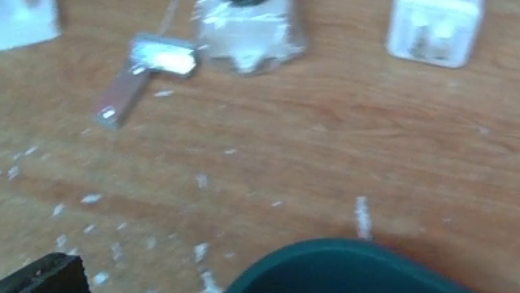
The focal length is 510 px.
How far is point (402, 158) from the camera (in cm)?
31.7
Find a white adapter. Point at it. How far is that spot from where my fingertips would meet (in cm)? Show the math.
Where the fingertips would meet: pixel (327, 276), depth ≈ 9.6 cm
White adapter: pixel (439, 3), depth ≈ 33.1 cm
Ahead = object depth - fingertip depth = 33.1 - 9.6 = 23.5 cm
Right of the fingertips ≈ 7.5 cm
Down from the fingertips ≈ -9.6 cm
Straight-line distance = √(ahead² + right² + down²) = √(23.5² + 7.5² + (-9.6)²) = 26.5 cm
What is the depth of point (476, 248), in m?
0.279
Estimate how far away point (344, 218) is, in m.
0.288
